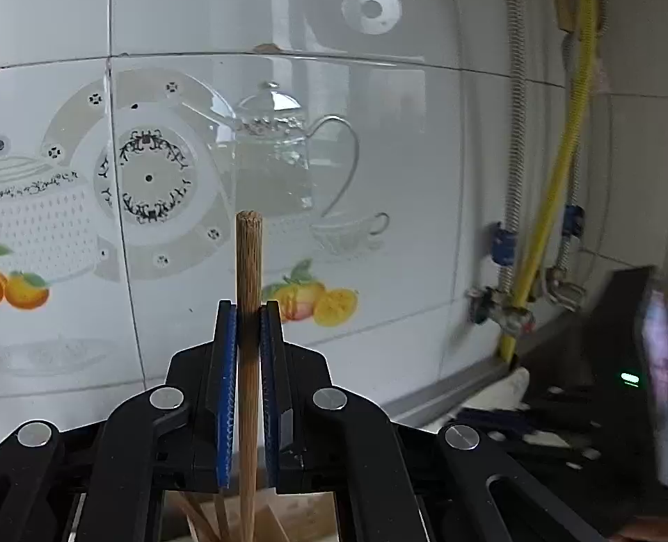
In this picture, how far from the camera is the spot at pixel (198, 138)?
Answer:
0.281 metres
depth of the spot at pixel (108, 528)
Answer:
0.049 metres
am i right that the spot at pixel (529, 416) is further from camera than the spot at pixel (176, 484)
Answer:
yes
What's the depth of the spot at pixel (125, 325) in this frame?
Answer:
0.296 metres
